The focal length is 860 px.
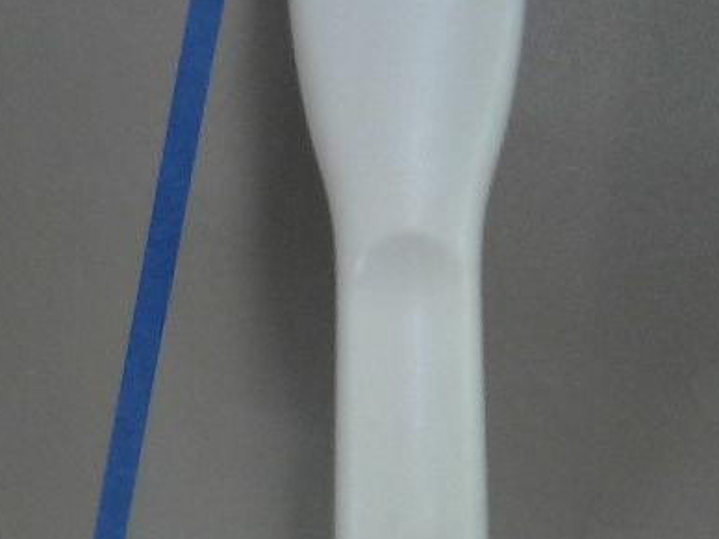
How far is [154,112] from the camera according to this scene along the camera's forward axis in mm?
253

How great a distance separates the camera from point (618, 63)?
239 millimetres

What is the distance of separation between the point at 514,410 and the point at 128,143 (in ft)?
0.450

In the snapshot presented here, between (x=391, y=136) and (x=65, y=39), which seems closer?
(x=391, y=136)

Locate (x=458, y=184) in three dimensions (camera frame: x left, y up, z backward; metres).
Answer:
(-0.018, 0.015, -0.157)

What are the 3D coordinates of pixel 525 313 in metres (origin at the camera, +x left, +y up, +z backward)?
(-0.047, -0.013, -0.244)

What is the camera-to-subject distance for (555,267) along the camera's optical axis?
24.3 cm

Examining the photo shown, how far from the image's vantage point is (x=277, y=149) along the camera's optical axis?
0.250m

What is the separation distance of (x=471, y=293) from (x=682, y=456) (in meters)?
0.122

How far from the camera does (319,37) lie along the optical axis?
16.4 cm

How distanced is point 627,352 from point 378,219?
117 mm

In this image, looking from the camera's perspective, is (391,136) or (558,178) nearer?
(391,136)

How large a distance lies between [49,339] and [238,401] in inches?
2.43

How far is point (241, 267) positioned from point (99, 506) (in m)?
0.087

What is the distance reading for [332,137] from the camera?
16.0 centimetres

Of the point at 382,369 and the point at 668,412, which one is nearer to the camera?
the point at 382,369

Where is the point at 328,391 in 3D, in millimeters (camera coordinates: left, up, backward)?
(9, -36, -251)

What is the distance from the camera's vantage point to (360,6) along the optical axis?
0.161 meters

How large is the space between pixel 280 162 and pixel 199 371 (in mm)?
67

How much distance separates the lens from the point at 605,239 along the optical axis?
0.792ft

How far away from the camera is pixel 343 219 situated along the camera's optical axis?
0.516 feet
